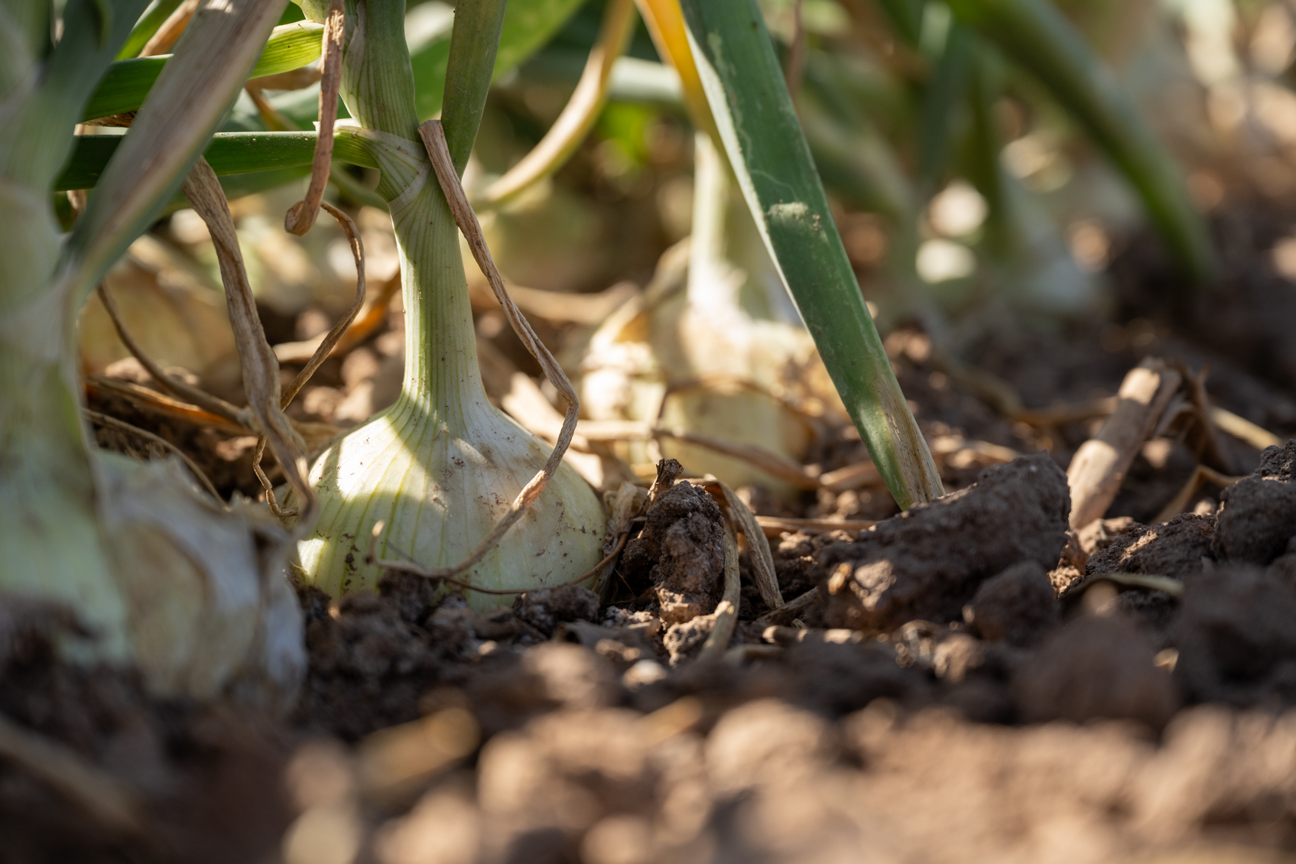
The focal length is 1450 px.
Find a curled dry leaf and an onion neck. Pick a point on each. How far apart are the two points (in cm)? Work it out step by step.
Curled dry leaf: pixel (250, 341), depth ≈ 35.0 cm
Onion neck: pixel (436, 313), depth ≈ 37.6 cm
Difference across the image ≈ 4.2 cm
Depth difference = 37.6 - 35.0 = 2.6 cm
Distance = sqrt(difference across the image^2 + depth difference^2) = sqrt(4.2^2 + 2.6^2) = 4.9 cm
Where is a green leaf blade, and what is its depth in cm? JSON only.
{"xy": [220, 153], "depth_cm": 35.7}
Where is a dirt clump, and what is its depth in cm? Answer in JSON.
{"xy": [947, 547], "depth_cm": 33.5}
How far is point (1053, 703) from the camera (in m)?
0.283
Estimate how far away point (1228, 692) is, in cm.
29.3
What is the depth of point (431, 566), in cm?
35.8
